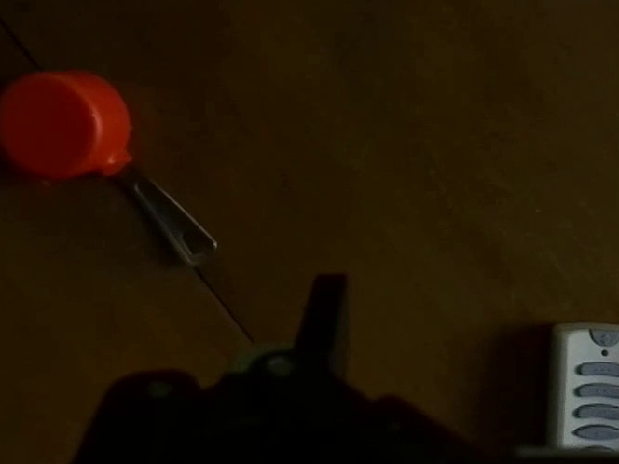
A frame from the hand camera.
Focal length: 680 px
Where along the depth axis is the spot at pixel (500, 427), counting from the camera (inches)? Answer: 14.5 inches
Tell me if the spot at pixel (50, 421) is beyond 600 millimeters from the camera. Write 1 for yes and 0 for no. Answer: 0
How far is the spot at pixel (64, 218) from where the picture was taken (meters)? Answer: 0.387 meters
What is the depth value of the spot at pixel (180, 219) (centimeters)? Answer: 37.4 centimeters
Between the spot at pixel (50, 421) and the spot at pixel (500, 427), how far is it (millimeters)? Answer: 253 millimeters
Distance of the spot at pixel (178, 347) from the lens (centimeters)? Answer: 39.0 centimeters
